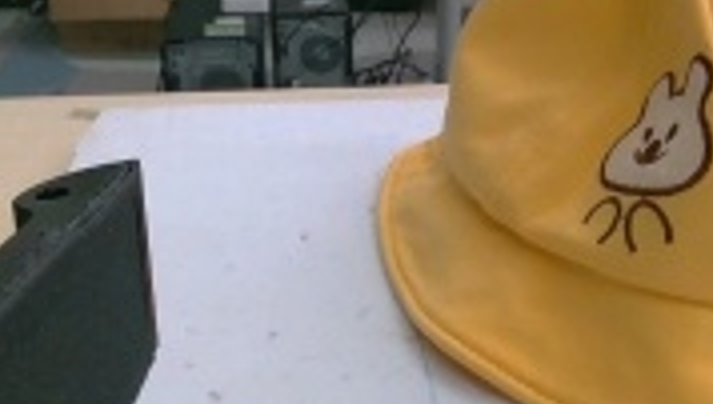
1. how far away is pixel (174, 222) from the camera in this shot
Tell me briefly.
Close to 0.338 m.
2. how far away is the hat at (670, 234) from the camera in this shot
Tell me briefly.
Close to 0.222 m.
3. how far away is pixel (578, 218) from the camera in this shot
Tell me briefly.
Close to 0.241 m.
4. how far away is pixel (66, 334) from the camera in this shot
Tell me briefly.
Close to 0.081 m.
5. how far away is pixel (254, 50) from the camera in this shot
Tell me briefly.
Close to 1.495 m.
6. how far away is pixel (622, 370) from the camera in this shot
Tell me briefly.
Close to 0.240 m.
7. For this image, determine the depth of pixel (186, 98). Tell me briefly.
Pixel (186, 98) sits about 0.491 m away.
